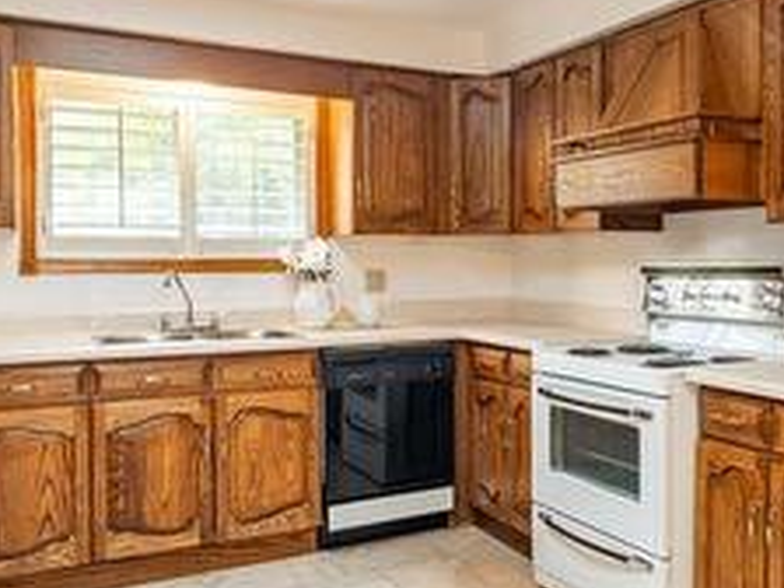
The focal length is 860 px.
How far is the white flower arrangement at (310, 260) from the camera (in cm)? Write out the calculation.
Edges: (281, 256), (340, 256)
Physical size ~ 26.9 cm
Size in the image = 340 - 281 = 59 px
Distance from the camera = focal length * physical size / size in the image = 860 * 26.9 / 59 = 392.1 cm
